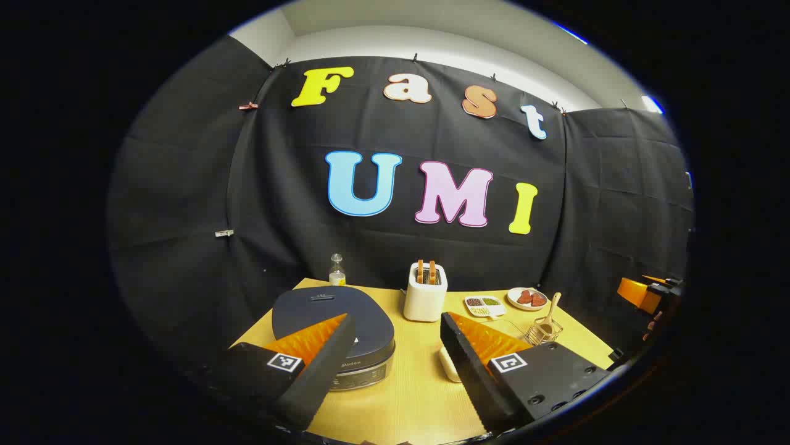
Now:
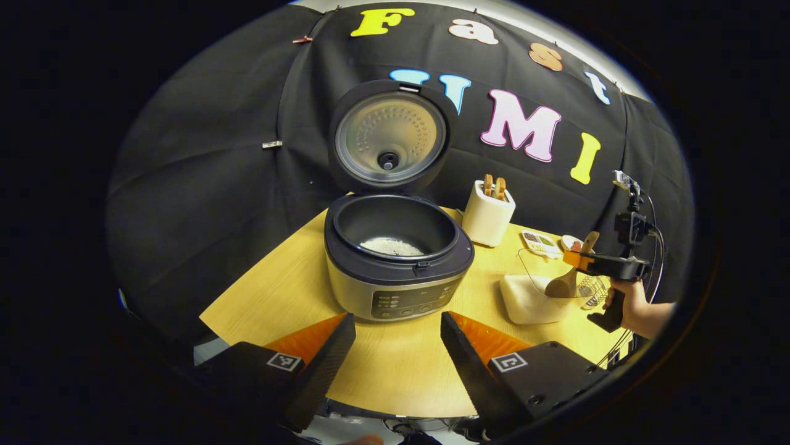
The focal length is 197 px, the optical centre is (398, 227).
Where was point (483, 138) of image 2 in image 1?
[417, 218]
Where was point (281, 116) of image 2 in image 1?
[230, 202]
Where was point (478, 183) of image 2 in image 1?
[413, 267]
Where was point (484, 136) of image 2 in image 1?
[418, 216]
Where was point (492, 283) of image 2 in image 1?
[433, 354]
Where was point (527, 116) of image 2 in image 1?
[458, 184]
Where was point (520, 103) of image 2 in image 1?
[450, 171]
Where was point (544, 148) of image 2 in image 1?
[478, 213]
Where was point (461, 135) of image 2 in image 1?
[397, 219]
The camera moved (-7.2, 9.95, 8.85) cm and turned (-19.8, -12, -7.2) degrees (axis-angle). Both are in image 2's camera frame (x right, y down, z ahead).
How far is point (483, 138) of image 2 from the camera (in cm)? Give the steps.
Match in image 1: (417, 218)
Lens distortion: too large to triangulate
Depth by eye ~ 66.5 cm
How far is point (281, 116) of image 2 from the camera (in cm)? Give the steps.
Match in image 1: (230, 202)
Lens distortion: too large to triangulate
Depth by eye ~ 65.0 cm
